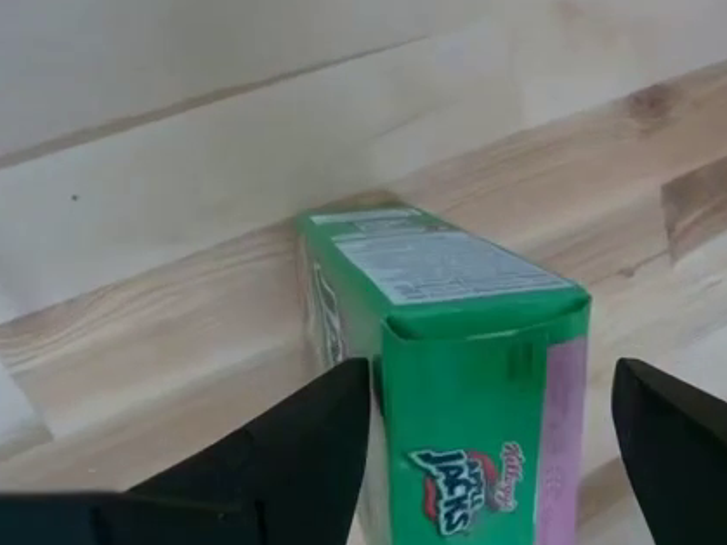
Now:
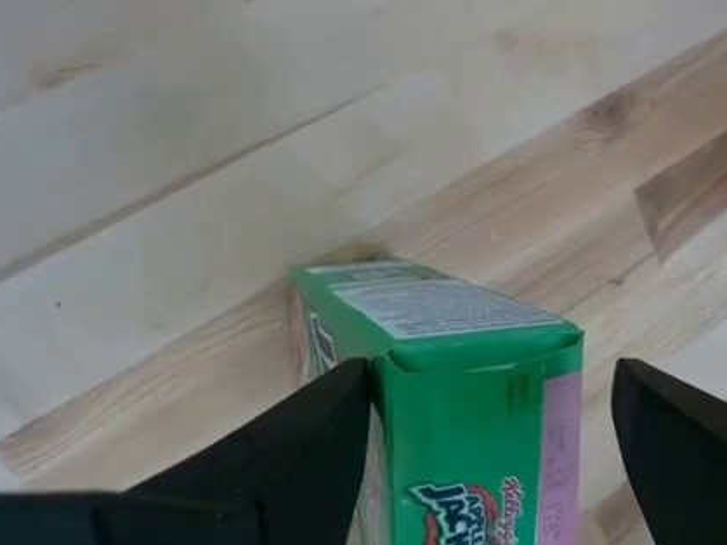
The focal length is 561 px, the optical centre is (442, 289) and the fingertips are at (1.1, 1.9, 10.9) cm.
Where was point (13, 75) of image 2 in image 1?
out of view
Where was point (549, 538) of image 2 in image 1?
[548, 501]
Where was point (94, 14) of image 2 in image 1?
out of view
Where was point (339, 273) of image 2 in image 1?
[345, 223]
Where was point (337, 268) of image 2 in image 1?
[345, 216]
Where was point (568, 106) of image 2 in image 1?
[616, 89]
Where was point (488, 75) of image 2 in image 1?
[543, 43]
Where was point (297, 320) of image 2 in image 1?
[302, 262]
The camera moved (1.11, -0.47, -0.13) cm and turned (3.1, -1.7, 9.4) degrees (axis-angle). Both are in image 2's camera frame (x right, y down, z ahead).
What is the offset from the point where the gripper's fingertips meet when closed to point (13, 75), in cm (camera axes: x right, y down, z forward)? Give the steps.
Match in image 1: out of view, so can't triangulate
Depth by eye: about 16.5 cm
Right of the camera: about -12.8 cm
Down from the camera: about -6.4 cm
From the fingertips = (right, down, depth) - fingertips = (-12.8, -6.4, 16.5) - (1.1, 1.9, 10.9) = (-13.9, -8.3, 5.6) cm
Between the fingers? no
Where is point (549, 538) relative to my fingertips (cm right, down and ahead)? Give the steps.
Match in image 1: (548, 501)
Lens distortion: small
Corrected for the turn = (548, 501) rotated by (-3.1, 1.7, -9.4) degrees = (605, 516)
Parallax in x = 605 - 549 = 56 px
Pixels from centre = 605 - 442 = 163 px
Depth = (focal length * move right - pixels from centre * move ahead) / parallax = (561 * 1.11 - 163 * (-0.13)) / 56 = (622.71 - (-21.19)) / 56 = 643.9 / 56 = 11.5 cm
Right of the camera = (x - centre x) * depth / focal length = (549 - 442) * 11.5 / 561 = 2.2 cm
Down from the camera = (y - centre y) * depth / focal length = (538 - 289) * 11.5 / 561 = 5.1 cm
From the fingertips = (right, down, depth) - fingertips = (2.2, 5.1, 11.5) - (1.1, 1.9, 10.9) = (1.1, 3.2, 0.6) cm
Between the fingers? no
